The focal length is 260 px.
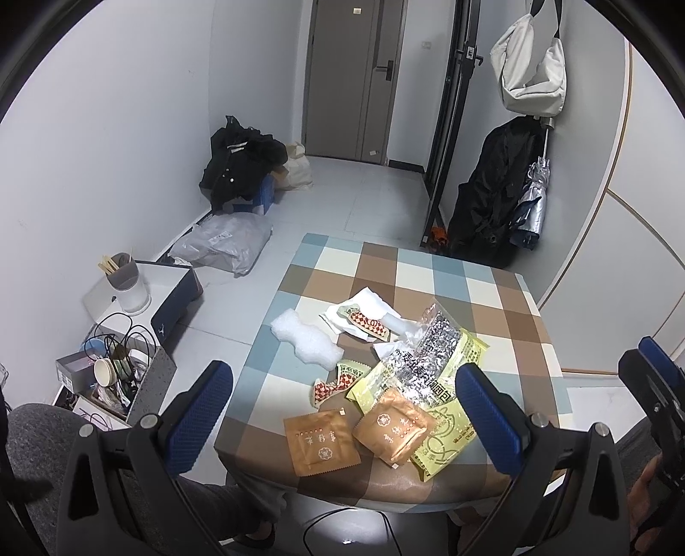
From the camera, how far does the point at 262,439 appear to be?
21.3cm

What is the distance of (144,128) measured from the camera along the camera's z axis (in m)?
0.613

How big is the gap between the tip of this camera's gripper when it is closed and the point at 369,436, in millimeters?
136

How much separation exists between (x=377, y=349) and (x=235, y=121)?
4.573 feet

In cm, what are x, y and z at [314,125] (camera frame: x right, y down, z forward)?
(-26.6, -161.2, 218.0)

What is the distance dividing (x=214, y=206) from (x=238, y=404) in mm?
1045

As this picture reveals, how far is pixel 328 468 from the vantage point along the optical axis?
20.0 cm

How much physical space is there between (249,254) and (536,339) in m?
0.954

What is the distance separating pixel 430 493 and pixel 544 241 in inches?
22.19

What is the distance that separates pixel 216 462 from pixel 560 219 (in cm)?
97.6

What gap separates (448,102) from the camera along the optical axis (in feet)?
5.159

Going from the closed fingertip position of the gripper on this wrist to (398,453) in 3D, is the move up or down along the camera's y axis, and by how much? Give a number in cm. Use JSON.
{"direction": "down", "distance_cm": 11.3}

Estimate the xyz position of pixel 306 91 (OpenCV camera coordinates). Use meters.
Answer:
(-0.325, -1.874, 1.930)

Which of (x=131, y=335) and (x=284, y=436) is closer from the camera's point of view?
(x=284, y=436)

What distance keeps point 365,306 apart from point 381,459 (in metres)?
0.190

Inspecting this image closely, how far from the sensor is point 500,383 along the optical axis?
27.6 centimetres

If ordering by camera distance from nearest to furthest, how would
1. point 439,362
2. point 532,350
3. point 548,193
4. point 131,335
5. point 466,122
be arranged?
point 439,362
point 532,350
point 548,193
point 131,335
point 466,122

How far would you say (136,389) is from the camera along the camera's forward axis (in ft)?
1.636

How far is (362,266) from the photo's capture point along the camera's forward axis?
16.34 inches

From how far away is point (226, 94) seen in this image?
101.1 cm

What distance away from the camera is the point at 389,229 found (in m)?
1.379

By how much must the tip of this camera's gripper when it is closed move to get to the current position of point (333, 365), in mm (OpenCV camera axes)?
(-9, 44, 143)

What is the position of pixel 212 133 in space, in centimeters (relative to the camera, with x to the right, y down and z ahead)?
(-65.6, -81.0, 104.9)

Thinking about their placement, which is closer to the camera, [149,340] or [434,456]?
[434,456]

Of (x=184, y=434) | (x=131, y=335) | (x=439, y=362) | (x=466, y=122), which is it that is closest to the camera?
(x=184, y=434)

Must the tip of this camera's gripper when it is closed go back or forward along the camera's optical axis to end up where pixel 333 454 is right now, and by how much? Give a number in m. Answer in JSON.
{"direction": "forward", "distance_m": 0.079}

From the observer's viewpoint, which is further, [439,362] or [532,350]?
[532,350]
